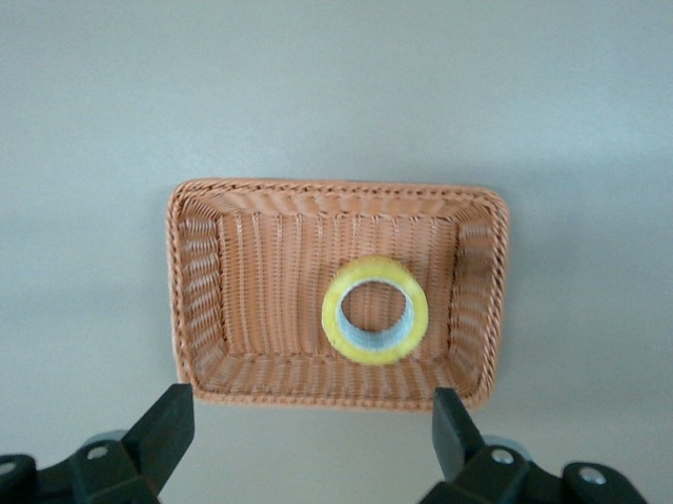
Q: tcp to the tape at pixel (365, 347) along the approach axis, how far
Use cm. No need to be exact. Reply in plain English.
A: The gripper's remaining advance to be level with the tape at pixel (365, 347) is 27 cm.
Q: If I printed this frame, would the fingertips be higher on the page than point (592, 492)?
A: Yes.
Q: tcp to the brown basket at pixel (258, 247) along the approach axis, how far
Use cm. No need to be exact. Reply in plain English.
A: The gripper's remaining advance to be level with the brown basket at pixel (258, 247) is 31 cm.
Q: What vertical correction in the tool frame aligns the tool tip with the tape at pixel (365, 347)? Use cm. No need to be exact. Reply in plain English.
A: The TCP, moving up or down in the gripper's own frame to center on the tape at pixel (365, 347), needs to go 6 cm down.
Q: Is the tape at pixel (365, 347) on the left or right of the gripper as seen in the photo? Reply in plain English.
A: Horizontally, the tape at pixel (365, 347) is offset from the gripper to the right.
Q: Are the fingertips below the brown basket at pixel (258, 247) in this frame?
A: Yes.
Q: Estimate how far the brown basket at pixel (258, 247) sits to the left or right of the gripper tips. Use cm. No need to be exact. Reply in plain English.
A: The arm's lateral step to align the jaws with the brown basket at pixel (258, 247) is 8 cm left.
